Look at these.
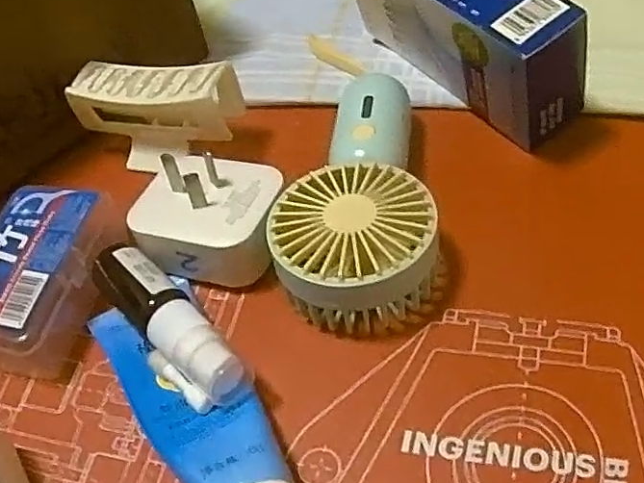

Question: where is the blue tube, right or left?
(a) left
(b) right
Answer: (a) left

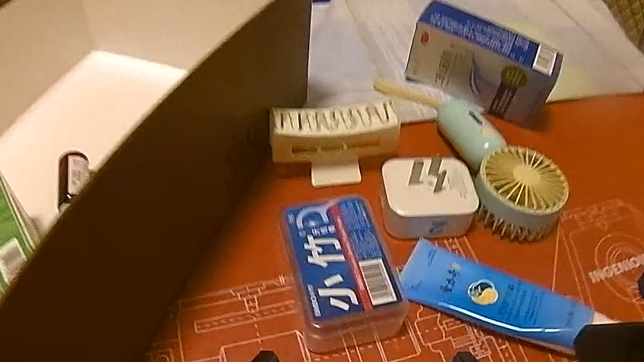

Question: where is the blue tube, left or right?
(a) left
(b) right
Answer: (b) right

